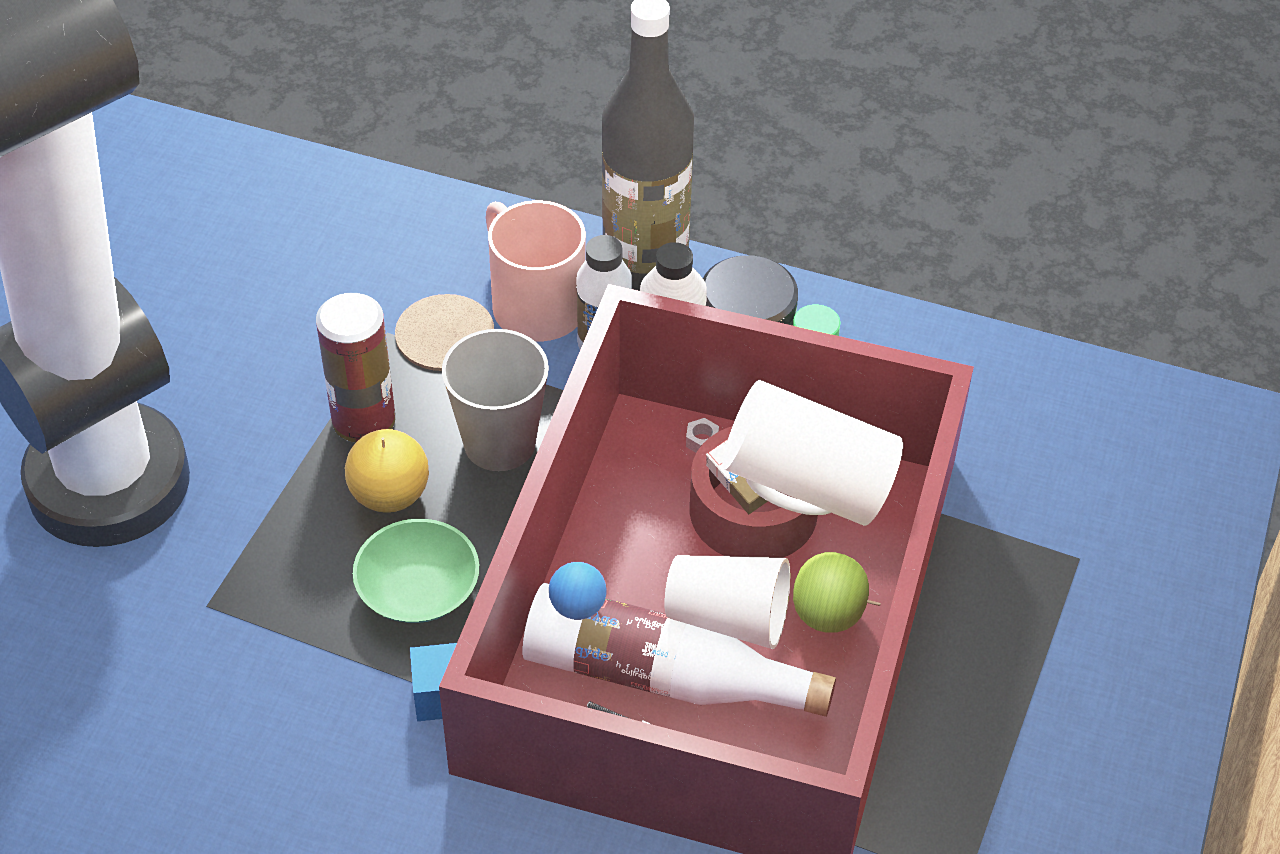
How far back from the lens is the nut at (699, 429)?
approx. 1.77m

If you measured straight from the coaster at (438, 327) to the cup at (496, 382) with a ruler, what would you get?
approx. 0.11m

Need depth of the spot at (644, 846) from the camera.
approx. 1.53m

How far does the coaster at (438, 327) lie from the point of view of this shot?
approx. 1.84m

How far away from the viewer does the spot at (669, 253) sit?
approx. 1.72m

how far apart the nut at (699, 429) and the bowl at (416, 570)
approx. 0.27m

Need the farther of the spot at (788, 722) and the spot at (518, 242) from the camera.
the spot at (518, 242)

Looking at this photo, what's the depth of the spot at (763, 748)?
approx. 1.58m

